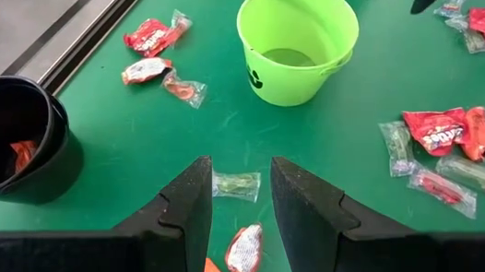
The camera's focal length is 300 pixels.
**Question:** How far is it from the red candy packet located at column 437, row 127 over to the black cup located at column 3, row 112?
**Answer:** 58 centimeters

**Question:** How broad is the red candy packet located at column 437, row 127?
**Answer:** 6 centimeters

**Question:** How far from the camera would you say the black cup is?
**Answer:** 40 centimeters

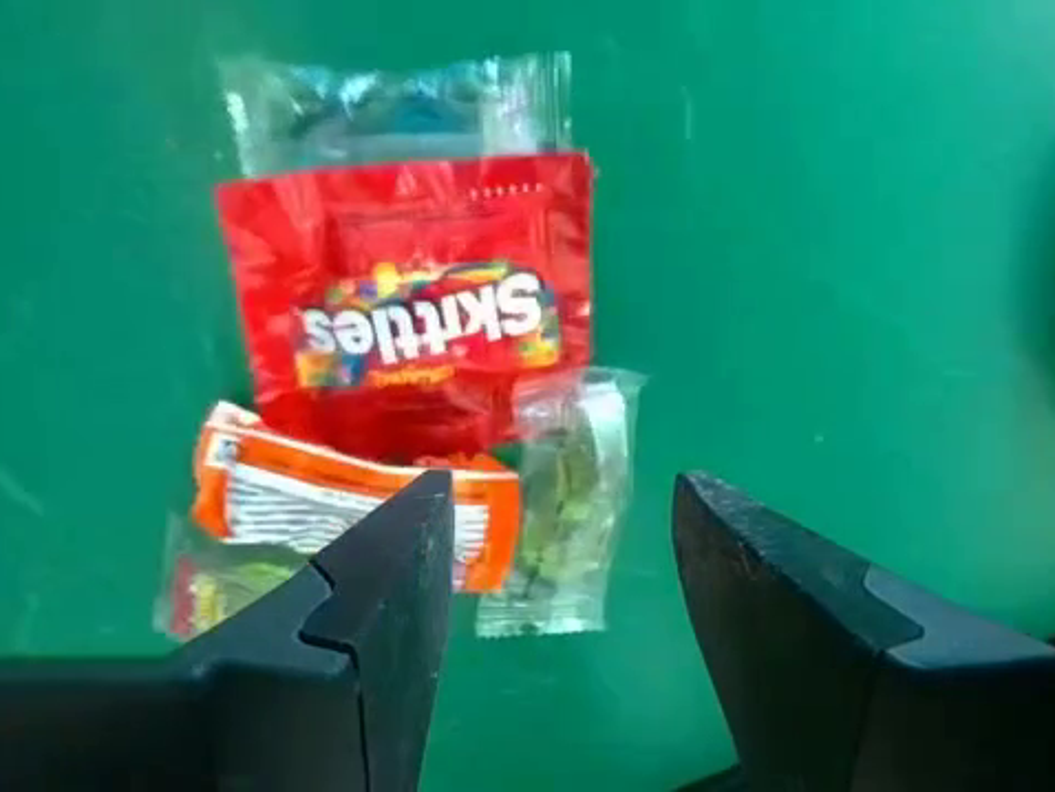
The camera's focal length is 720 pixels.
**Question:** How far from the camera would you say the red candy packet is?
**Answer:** 16 centimeters

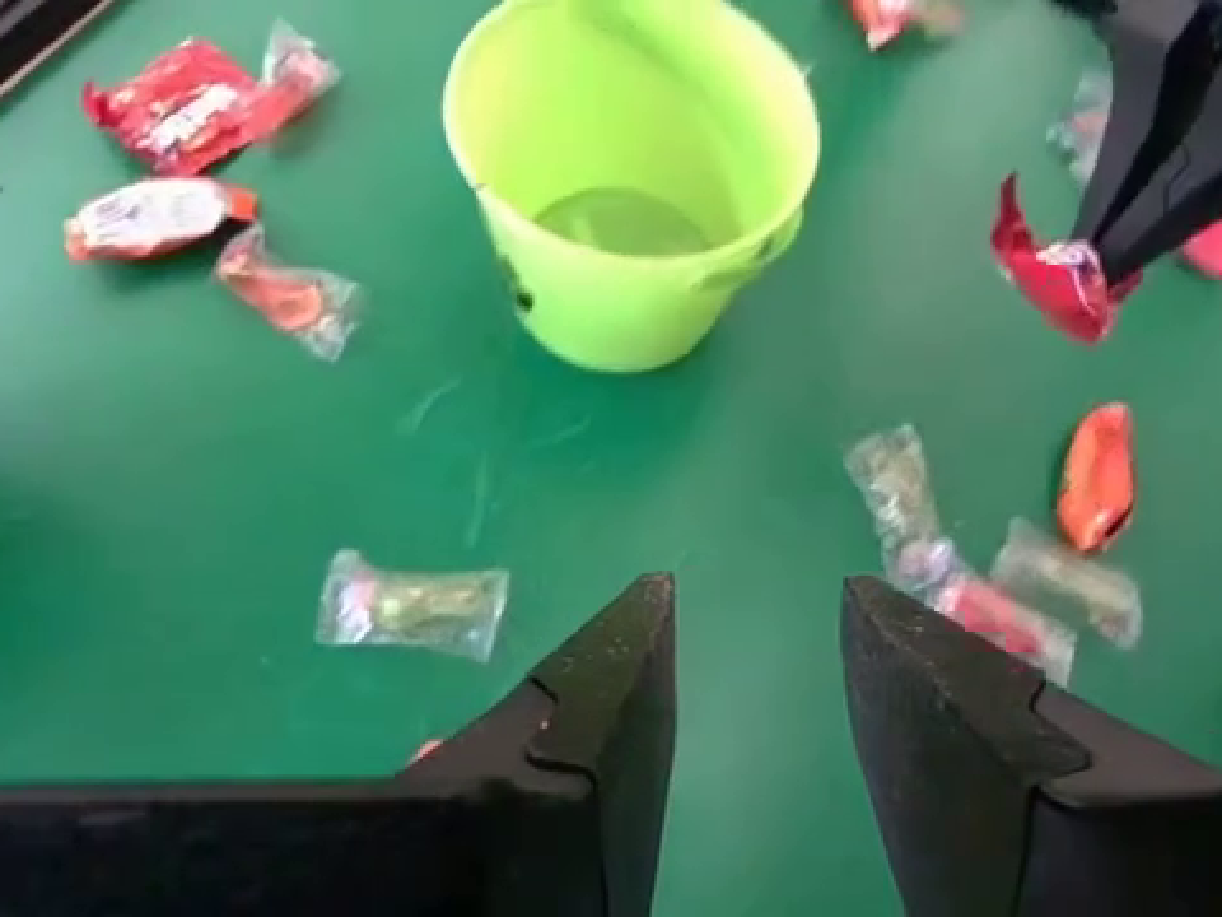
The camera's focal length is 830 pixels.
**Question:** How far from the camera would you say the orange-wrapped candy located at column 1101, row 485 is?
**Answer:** 40 centimeters

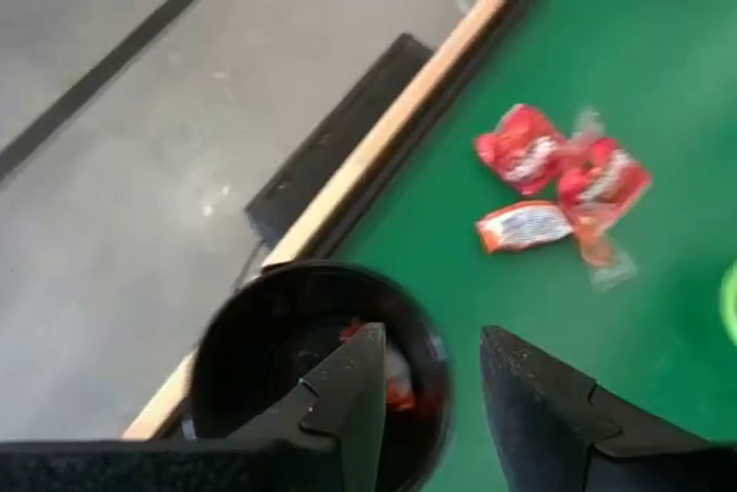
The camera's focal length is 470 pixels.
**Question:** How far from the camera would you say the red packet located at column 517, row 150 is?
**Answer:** 41 centimeters

